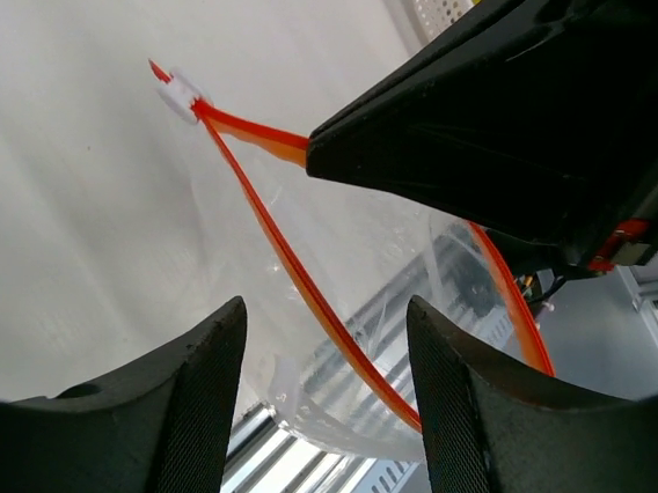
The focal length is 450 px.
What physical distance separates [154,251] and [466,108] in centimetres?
27.9

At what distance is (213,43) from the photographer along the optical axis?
404mm

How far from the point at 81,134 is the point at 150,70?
0.081 meters

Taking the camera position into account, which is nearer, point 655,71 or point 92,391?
point 92,391

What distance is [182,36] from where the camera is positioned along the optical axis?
389 mm

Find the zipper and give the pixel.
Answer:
(270, 218)

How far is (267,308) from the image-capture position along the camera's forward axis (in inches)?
14.93

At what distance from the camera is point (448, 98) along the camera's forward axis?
0.388 ft

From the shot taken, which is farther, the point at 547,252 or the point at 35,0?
the point at 547,252

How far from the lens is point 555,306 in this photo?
613 millimetres

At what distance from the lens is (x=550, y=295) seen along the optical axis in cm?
59.2

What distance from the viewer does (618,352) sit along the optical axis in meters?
0.679

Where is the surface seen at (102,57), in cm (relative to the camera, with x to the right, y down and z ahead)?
(-17.4, -14.6, 34.7)

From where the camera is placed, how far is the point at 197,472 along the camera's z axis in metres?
0.093

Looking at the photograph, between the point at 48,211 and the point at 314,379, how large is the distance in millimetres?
241

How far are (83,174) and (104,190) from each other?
0.68 inches

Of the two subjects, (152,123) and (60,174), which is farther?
(152,123)

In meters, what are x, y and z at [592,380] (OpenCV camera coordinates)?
(0.369, 0.188, 0.625)
